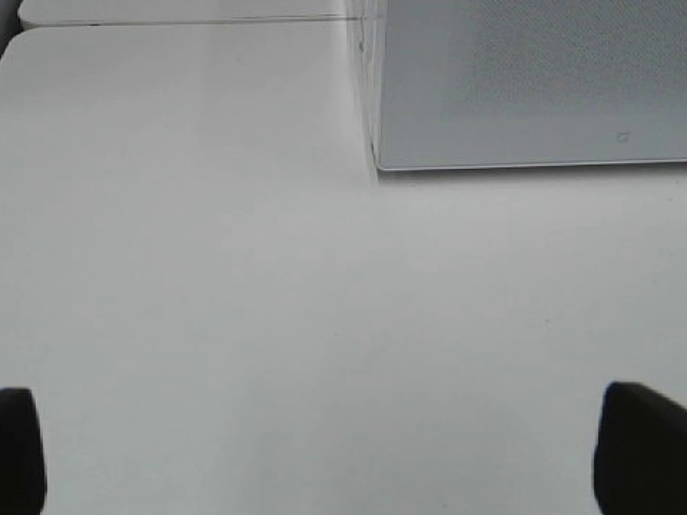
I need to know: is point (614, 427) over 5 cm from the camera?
Yep.
